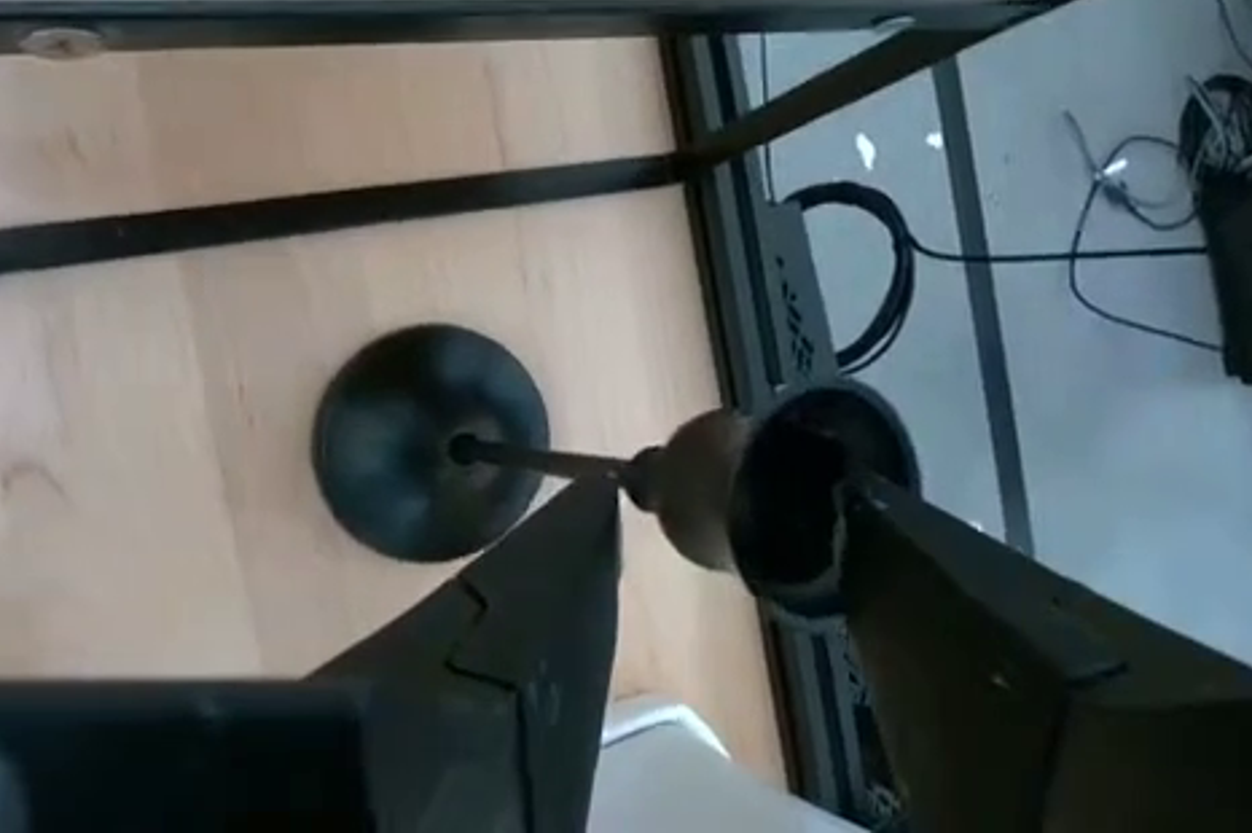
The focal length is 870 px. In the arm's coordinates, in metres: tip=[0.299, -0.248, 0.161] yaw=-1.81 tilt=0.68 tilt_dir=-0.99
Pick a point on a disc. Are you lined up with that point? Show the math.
Disc: at (433, 385)
Where the gripper would land, going straight down: (410, 482)
Error right in the picture ≈ 0.005 m
Error up in the picture ≈ 0.028 m
Picture right, in the arm's axes = (cos(yaw), sin(yaw)) = (cos(-1.81), sin(-1.81)) = (-0.237, -0.972)
Picture up, in the arm's axes = (-sin(yaw), cos(yaw)) = (0.972, -0.237)
Move = error right × picture right + error up × picture up = 0.005 × (-0.237, -0.972) + 0.028 × (0.972, -0.237) = (0.026, -0.011) m
Goal = tip + move = (0.299, -0.248) + (0.026, -0.011) = (0.325, -0.259) m
Length of the move = √(0.026² + (-0.011)²) = 0.028 m
Lined up (within 0.02 m)? 0.028 ≥ 0.02, so no
